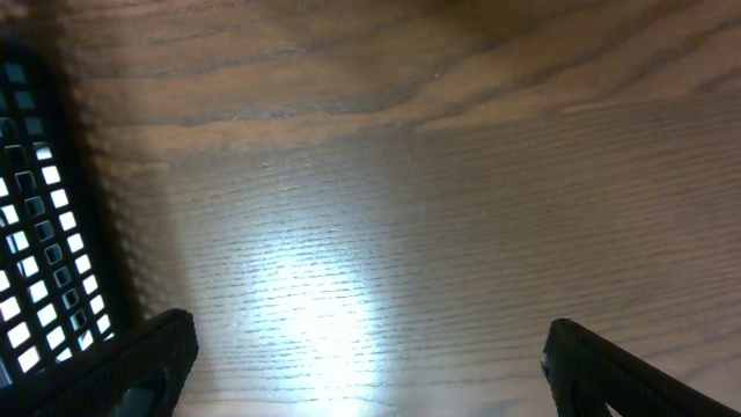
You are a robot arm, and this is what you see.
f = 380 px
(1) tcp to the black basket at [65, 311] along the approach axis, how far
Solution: 72 mm
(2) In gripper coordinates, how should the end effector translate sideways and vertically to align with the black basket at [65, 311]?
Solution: Left: 149 mm, down: 51 mm
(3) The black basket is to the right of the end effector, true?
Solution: Nope
